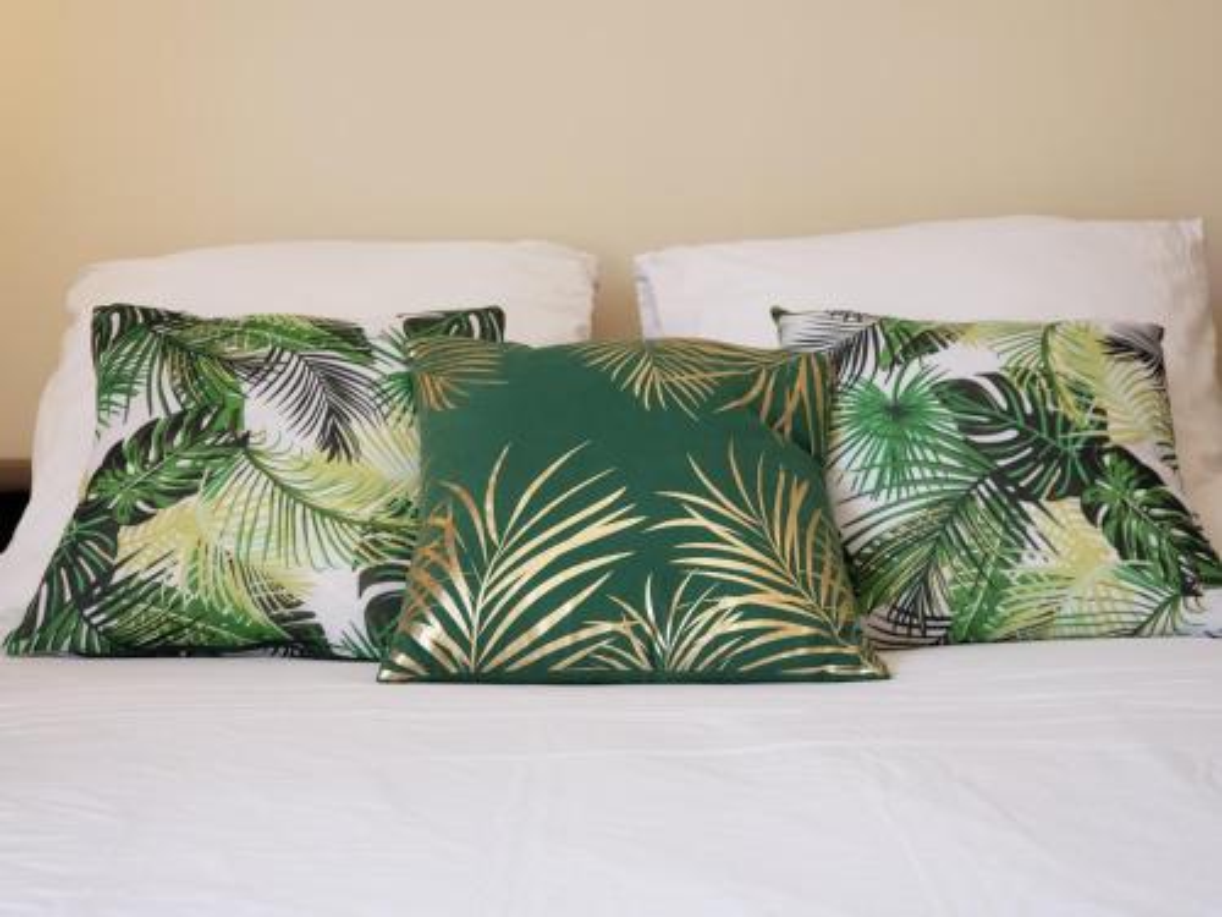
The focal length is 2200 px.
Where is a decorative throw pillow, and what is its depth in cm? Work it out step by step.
Location: (626, 517)
Edge pixels: (421, 502), (837, 536)
Span in the image = √((837 - 421)² + (536 - 502)²) = 417 px
True span ≈ 40.0 cm
Distance from the camera = focal length × true span / span in the image = 2200 × 40.0 / 417 = 211.0 cm
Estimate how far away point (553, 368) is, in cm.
223.4
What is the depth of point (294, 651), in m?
2.237
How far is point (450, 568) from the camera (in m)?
2.081
